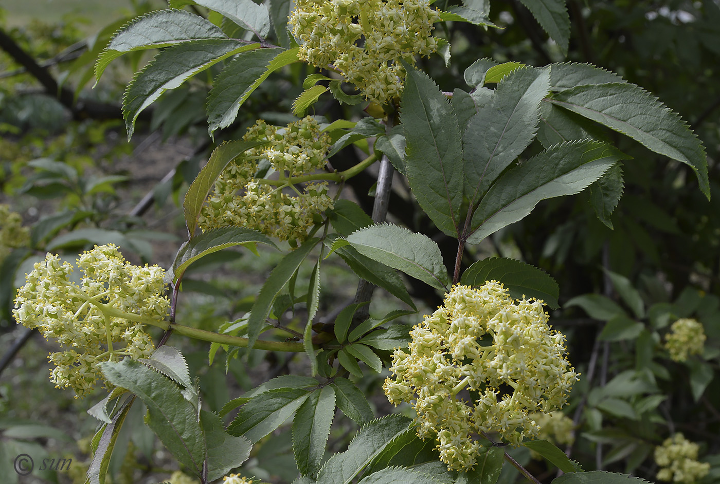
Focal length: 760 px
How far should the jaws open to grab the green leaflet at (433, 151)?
0.025 m

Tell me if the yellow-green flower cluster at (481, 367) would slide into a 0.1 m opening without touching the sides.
yep

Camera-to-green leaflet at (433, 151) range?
0.337 m

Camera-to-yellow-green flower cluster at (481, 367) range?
0.304 m

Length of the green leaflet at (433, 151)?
0.075 m

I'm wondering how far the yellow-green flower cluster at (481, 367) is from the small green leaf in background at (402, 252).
0.061 m

